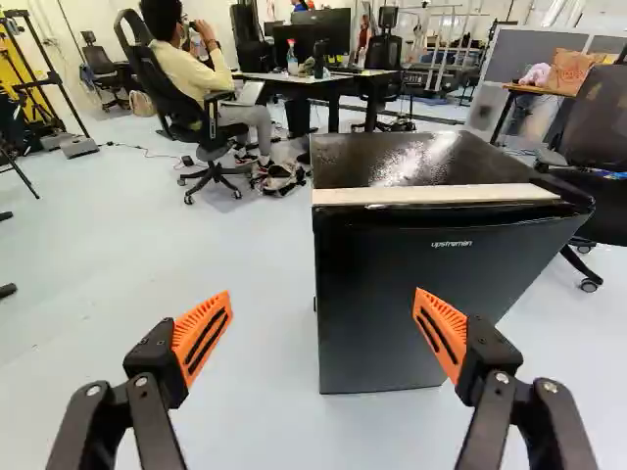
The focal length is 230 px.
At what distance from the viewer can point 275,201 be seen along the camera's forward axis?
6.346 feet

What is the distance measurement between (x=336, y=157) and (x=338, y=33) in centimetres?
190.4

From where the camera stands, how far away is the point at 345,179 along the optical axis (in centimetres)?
43.9

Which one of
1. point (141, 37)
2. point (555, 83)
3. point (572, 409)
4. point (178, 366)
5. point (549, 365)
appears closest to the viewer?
point (572, 409)

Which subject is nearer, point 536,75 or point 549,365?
point 549,365

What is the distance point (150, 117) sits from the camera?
13.914 ft

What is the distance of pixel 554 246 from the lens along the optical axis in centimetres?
42.2

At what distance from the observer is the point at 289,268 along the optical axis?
1354 millimetres

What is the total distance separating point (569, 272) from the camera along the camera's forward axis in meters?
1.333

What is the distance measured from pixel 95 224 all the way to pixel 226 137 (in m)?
1.180

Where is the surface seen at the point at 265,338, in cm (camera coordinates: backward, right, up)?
(-103.6, -26.0, -41.0)

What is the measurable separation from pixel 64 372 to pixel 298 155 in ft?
8.459

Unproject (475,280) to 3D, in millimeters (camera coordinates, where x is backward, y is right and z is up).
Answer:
(-471, 308, -70)

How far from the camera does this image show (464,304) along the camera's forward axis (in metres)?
0.524

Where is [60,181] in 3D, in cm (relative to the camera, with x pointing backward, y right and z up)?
(-227.0, -266.5, 65.7)

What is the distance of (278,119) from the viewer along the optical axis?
13.357 feet

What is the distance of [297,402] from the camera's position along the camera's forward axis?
0.847 metres

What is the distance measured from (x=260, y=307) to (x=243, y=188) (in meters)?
1.328

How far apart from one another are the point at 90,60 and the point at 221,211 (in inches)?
205.60

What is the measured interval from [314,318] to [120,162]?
3038mm

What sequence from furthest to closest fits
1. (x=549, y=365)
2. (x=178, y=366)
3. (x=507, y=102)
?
(x=507, y=102), (x=549, y=365), (x=178, y=366)

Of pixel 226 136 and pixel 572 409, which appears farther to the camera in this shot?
pixel 226 136
